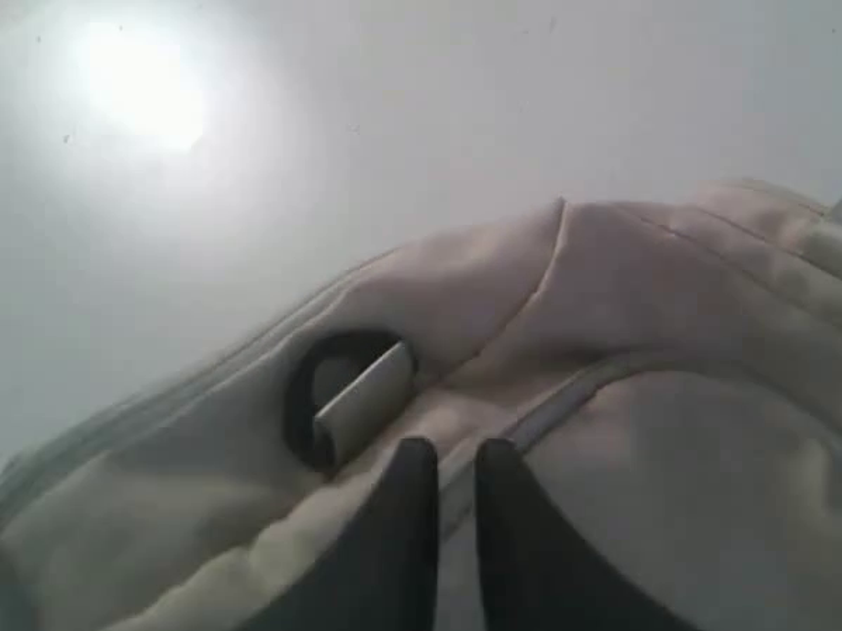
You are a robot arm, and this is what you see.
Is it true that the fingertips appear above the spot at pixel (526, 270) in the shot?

Nope.

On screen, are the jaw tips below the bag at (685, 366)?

Yep.

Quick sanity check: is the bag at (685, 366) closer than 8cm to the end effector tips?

Nope.

